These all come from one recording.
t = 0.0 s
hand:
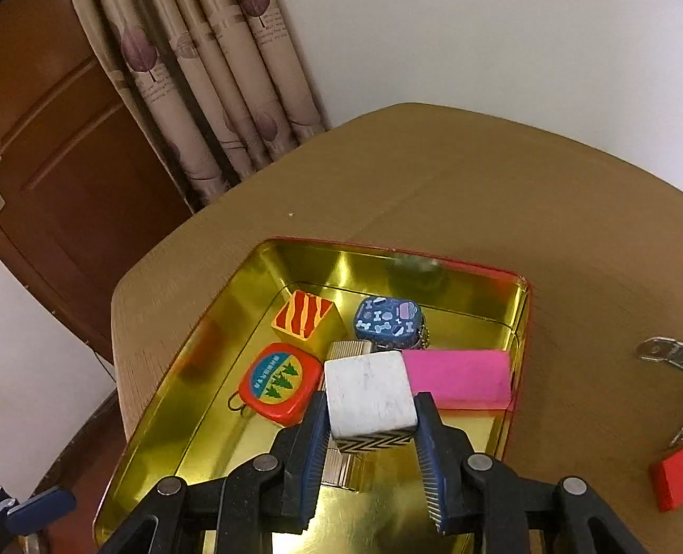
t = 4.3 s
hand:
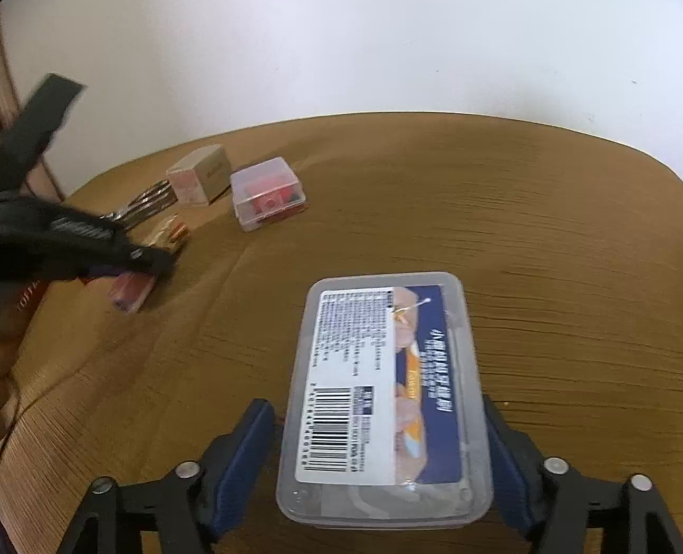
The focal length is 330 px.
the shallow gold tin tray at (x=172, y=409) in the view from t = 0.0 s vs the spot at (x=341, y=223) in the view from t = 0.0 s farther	the spot at (x=341, y=223) in the view from t = 0.0 s
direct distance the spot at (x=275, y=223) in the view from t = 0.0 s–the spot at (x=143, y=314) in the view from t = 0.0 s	7 inches
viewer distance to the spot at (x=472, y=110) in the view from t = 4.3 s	14 inches
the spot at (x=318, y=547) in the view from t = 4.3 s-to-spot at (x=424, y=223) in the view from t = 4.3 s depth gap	4 inches
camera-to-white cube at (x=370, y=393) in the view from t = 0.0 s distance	4 inches
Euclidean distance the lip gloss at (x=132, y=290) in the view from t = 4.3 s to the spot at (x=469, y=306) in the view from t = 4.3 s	8 inches
